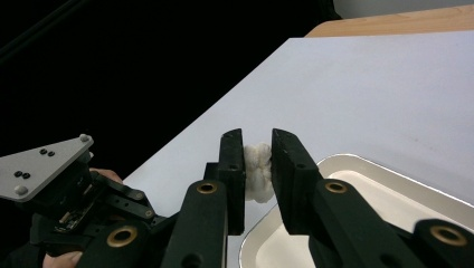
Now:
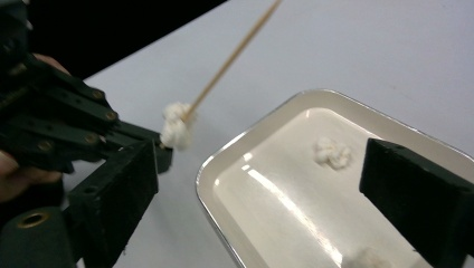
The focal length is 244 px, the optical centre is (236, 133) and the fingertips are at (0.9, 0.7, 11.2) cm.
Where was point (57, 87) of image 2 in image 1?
[112, 195]
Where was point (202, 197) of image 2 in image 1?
out of view
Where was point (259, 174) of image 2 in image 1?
[295, 246]
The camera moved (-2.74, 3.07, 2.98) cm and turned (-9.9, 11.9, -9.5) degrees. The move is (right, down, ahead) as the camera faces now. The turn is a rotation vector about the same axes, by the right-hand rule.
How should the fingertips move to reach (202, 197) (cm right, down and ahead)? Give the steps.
Match in image 1: out of view, so can't triangulate
Estimated depth ~ 19.0 cm
Right of the camera = (x - centre x) * depth / focal length = (202 - 236) * 19.0 / 244 = -2.6 cm
Down from the camera = (y - centre y) * depth / focal length = (197 - 133) * 19.0 / 244 = 5.0 cm
From the fingertips = (right, down, depth) - fingertips = (-2.6, 5.0, 19.0) - (0.9, 0.7, 11.2) = (-3.5, 4.3, 7.8) cm
Between the fingers? no
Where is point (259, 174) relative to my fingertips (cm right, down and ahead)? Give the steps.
Match in image 1: (295, 246)
Lens distortion: small
Without the rotation = (295, 246) rotated by (9.9, -11.9, 9.5) degrees = (227, 200)
Shift in x = 227 - 259 = -32 px
Pixels from centre = 227 - 236 = -9 px
Depth = (focal length * move right - pixels from centre * move ahead) / shift = (244 * (-2.74) - (-9) * 2.98) / (-32) = (-668.56 - (-26.82)) / (-32) = -641.74 / (-32) = 20.1 cm
Right of the camera = (x - centre x) * depth / focal length = (259 - 236) * 20.1 / 244 = 1.9 cm
Down from the camera = (y - centre y) * depth / focal length = (174 - 133) * 20.1 / 244 = 3.4 cm
From the fingertips = (right, down, depth) - fingertips = (1.9, 3.4, 20.1) - (0.9, 0.7, 11.2) = (1.0, 2.7, 8.9) cm
Between the fingers? no
